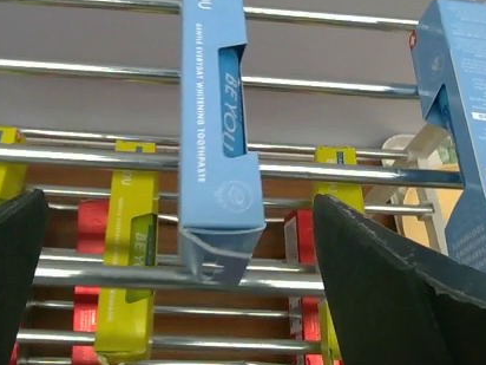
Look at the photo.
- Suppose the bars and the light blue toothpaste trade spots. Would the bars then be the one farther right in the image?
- yes
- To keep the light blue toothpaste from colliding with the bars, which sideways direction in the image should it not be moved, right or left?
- left
